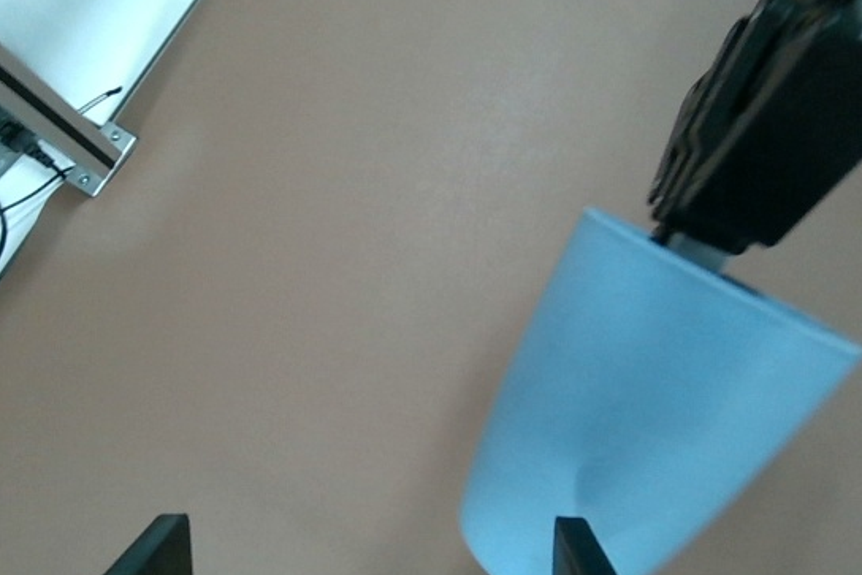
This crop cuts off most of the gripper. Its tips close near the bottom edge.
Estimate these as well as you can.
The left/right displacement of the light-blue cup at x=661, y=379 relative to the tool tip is 8.1 cm to the right.
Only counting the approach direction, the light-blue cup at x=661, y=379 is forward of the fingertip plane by 1.3 cm.
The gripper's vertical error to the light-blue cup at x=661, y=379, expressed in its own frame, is 4.5 cm up.
